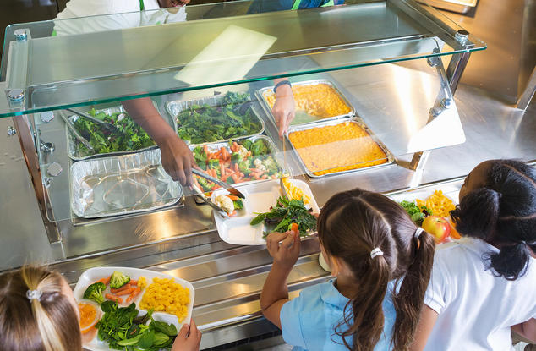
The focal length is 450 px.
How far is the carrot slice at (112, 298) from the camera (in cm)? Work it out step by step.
Endpoints: (105, 295), (122, 301)
Actual span ≈ 6.4 cm
Span in pixels = √((122 - 105)² + (301 - 295)²) = 18 px
Depth = focal length · actual span / span in pixels = 450 · 6.4 / 18 = 160.0 cm
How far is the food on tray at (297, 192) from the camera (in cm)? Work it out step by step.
Endpoints: (280, 179), (308, 203)
Actual span ≈ 15.5 cm
Span in pixels = √((308 - 280)² + (203 - 179)²) = 37 px
Depth = focal length · actual span / span in pixels = 450 · 15.5 / 37 = 188.5 cm
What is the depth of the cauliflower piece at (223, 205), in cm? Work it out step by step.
Endpoints: (216, 196), (234, 211)
Actual span ≈ 9.2 cm
Span in pixels = √((234 - 216)² + (211 - 196)²) = 23 px
Depth = focal length · actual span / span in pixels = 450 · 9.2 / 23 = 180.0 cm
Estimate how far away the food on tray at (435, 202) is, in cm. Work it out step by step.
Endpoints: (415, 200), (455, 207)
Actual span ≈ 17.3 cm
Span in pixels = √((455 - 415)² + (207 - 200)²) = 41 px
Depth = focal length · actual span / span in pixels = 450 · 17.3 / 41 = 189.9 cm
